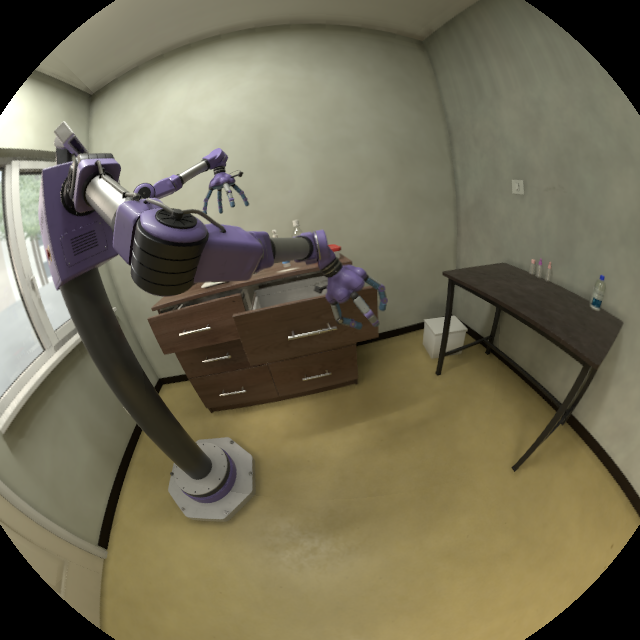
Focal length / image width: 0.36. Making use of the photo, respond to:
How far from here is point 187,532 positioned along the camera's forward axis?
61.5 centimetres

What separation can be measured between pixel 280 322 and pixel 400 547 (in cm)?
102.5

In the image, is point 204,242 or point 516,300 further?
point 516,300

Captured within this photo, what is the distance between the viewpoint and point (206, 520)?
2.256 feet

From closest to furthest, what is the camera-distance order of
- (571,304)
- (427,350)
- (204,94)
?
(571,304) → (204,94) → (427,350)

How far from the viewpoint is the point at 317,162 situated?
119.7 centimetres

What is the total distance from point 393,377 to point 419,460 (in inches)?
24.96

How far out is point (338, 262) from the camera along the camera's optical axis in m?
0.599

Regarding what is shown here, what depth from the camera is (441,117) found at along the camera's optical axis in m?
1.102

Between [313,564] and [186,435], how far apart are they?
75.3 cm

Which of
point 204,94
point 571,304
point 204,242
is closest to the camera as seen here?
point 204,242

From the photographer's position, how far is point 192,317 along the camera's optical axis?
935 millimetres

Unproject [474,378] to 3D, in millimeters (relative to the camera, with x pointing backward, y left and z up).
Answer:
(-1269, -1045, -396)

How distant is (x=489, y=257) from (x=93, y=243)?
6.672ft

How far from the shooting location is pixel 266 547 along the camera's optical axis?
23.61 inches

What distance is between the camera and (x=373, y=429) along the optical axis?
1123 millimetres

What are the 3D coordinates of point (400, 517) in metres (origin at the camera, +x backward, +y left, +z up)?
(-0.664, -0.338, -0.829)

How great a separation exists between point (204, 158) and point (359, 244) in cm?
109.6

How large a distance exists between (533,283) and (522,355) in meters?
0.587

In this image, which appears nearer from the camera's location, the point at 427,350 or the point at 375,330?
the point at 375,330

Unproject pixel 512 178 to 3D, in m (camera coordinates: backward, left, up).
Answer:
(-0.847, -1.174, 0.863)

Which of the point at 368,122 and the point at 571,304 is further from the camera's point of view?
the point at 368,122

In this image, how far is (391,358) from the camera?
64.34 inches
